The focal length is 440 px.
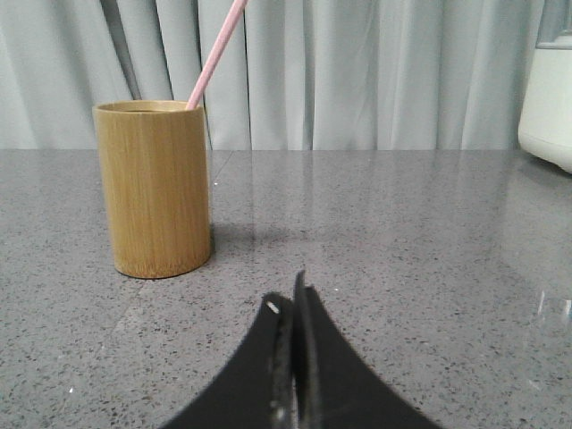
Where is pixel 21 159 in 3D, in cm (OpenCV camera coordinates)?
(-42.8, -7.3, 72.7)

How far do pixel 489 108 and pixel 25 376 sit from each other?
0.730 metres

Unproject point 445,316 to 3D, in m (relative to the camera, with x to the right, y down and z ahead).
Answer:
(0.109, 0.076, 0.298)

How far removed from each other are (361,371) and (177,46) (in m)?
0.733

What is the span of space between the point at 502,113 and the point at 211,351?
664 mm

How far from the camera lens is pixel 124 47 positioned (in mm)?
725

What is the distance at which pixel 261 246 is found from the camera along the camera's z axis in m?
0.405

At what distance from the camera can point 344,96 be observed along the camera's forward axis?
29.16 inches

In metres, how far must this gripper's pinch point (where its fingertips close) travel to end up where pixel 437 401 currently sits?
0.152

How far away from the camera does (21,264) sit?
37.6cm

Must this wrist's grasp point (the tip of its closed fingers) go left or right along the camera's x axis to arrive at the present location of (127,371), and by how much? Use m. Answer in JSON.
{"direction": "left", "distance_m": 0.092}

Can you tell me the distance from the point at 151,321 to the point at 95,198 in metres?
0.294

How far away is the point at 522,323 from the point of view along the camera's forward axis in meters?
0.290

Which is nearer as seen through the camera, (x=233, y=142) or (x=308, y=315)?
(x=308, y=315)

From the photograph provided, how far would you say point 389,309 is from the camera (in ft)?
1.007

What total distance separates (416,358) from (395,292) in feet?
0.240

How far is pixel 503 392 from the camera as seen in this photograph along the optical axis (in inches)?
9.16

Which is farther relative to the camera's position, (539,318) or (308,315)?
(539,318)

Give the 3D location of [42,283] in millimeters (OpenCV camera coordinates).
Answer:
(-188, 62, 346)

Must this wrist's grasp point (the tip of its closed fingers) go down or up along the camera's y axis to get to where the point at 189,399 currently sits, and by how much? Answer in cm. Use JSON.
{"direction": "down", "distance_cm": 7.0}

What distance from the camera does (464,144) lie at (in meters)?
0.759

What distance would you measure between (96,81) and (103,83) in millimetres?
13

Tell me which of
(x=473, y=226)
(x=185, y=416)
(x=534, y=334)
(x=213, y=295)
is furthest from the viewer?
(x=473, y=226)

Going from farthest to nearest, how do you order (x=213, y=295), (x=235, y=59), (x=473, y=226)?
1. (x=235, y=59)
2. (x=473, y=226)
3. (x=213, y=295)

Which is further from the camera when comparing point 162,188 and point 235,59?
point 235,59

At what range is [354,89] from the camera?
738mm

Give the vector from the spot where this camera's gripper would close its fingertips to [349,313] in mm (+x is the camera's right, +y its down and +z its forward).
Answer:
(43, 43, 186)
